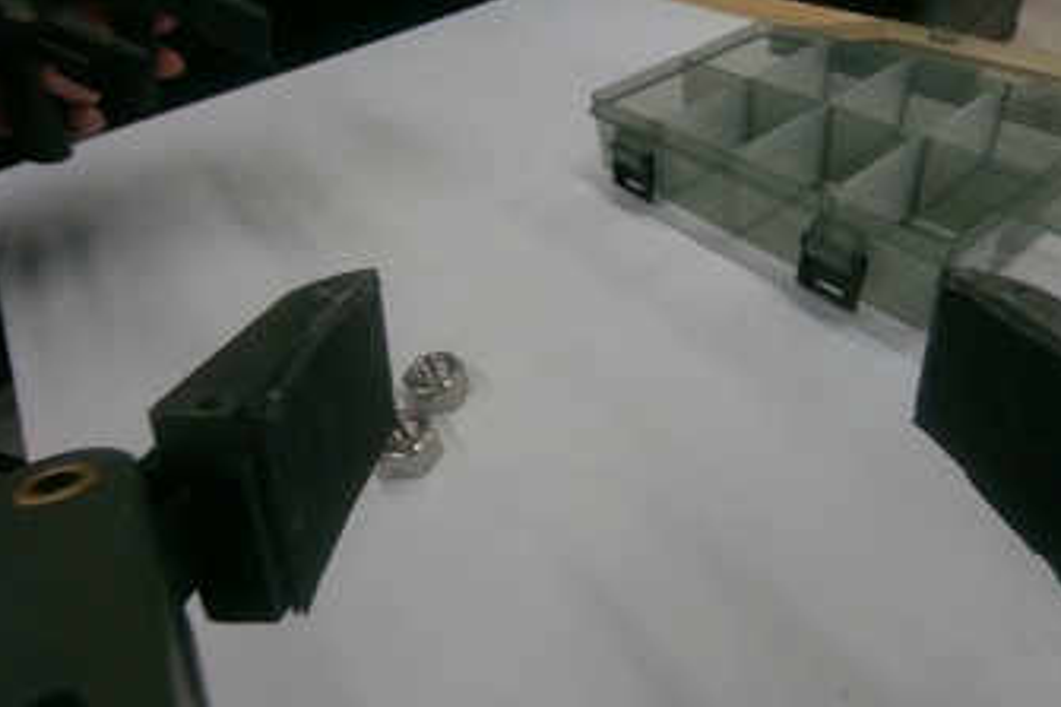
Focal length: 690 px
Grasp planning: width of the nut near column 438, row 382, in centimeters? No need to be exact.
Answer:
2 centimeters.
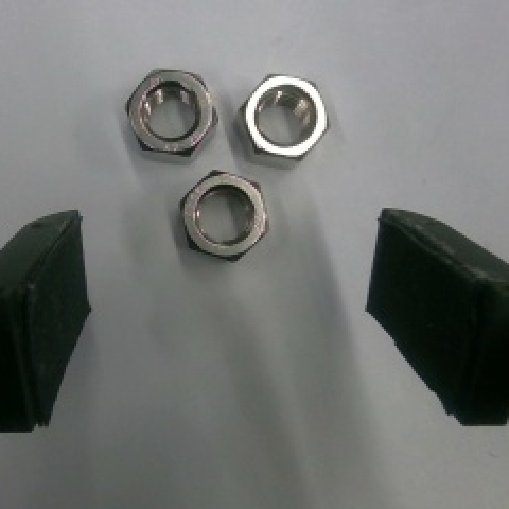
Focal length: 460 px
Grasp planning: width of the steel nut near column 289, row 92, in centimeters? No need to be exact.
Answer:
2 centimeters.
